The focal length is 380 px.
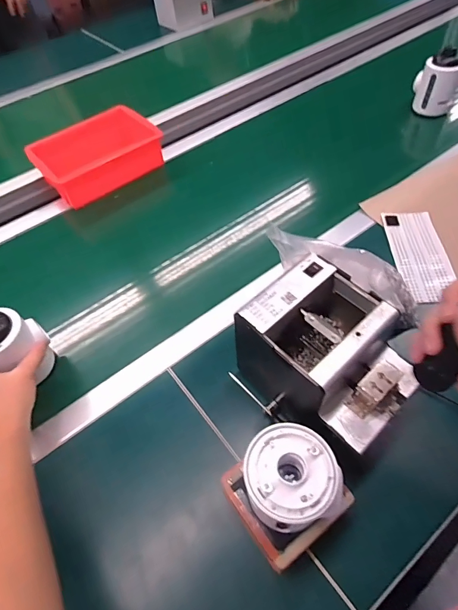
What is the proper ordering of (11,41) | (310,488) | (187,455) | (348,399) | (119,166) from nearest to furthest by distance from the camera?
1. (310,488)
2. (348,399)
3. (187,455)
4. (119,166)
5. (11,41)

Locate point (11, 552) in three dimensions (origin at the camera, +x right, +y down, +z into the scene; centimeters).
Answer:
(-19.3, 22.0, 33.3)

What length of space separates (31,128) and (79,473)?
1.77 m

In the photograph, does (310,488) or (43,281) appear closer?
(310,488)

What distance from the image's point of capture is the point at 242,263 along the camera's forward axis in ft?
2.08

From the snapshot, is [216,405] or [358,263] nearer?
[358,263]

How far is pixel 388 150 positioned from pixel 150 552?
1056 mm

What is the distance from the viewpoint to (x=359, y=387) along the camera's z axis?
39.1 centimetres

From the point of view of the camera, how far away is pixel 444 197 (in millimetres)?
914

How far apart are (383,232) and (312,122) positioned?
64.9 centimetres

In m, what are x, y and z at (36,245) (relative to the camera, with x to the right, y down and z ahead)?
(-0.576, -0.177, 1.126)

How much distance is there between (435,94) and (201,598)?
1.00 meters

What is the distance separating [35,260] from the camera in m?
1.14

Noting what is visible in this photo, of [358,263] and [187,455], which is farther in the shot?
[187,455]

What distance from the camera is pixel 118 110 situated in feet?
2.70

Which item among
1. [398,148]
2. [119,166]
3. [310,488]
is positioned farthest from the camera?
[398,148]

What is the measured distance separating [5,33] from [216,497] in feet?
6.27

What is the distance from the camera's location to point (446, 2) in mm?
1203

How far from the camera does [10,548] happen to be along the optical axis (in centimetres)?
33.5

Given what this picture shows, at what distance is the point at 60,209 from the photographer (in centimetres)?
81.8

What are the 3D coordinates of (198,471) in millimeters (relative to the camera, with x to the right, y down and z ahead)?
(-36, 202, 455)

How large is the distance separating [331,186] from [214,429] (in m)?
0.99

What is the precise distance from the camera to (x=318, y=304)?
18.73 inches
